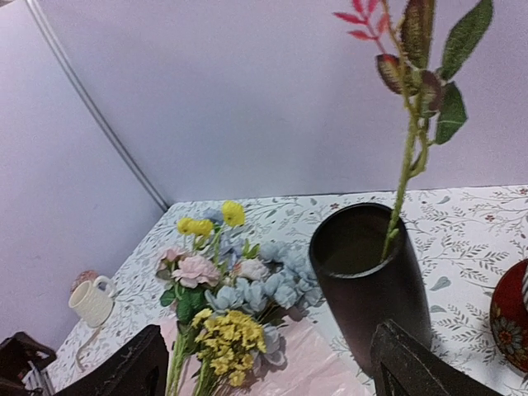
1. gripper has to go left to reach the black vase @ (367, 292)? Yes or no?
No
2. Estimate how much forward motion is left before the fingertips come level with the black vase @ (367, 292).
Approximately 61 millimeters
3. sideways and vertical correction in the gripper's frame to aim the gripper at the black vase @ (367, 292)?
Right: 64 millimeters; down: 39 millimeters
